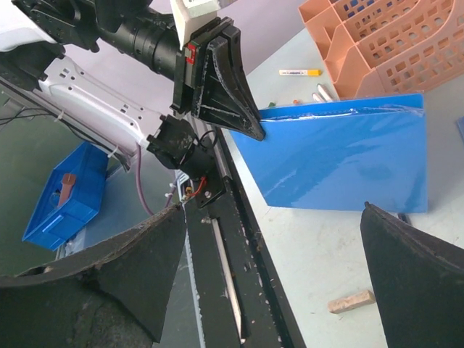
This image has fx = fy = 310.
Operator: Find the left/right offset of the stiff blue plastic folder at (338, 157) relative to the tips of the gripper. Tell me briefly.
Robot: Looks like 73 millimeters to the right.
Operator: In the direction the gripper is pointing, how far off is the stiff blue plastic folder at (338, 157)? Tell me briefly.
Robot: 160 millimeters along the approach axis.
